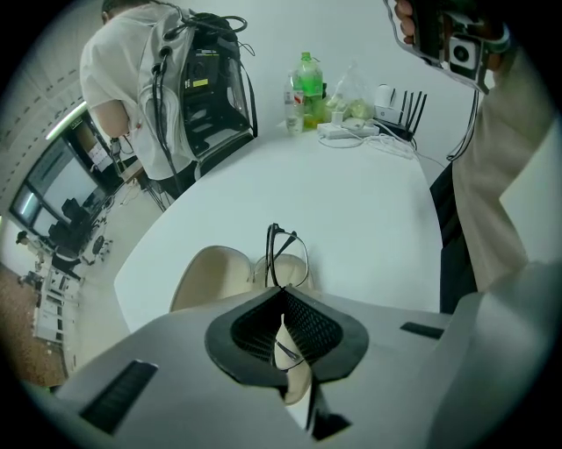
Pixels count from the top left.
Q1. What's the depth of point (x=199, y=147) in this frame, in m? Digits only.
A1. 0.314

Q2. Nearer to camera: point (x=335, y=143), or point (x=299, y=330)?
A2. point (x=299, y=330)

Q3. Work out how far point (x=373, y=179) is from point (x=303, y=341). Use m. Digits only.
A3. 0.327

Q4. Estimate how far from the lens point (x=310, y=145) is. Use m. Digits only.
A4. 0.377

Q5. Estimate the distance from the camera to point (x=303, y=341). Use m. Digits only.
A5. 0.077

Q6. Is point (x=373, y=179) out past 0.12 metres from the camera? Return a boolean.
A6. True

